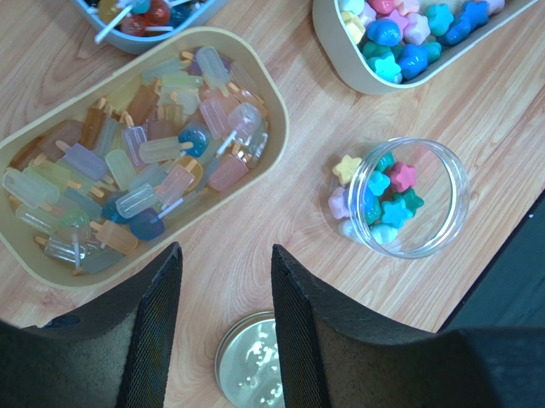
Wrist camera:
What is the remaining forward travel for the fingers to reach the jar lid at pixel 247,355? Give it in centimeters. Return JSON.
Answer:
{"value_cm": 1.5}
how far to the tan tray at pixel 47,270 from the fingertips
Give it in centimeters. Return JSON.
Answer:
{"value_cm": 14.1}
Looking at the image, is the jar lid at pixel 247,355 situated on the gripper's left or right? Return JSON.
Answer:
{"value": "right"}
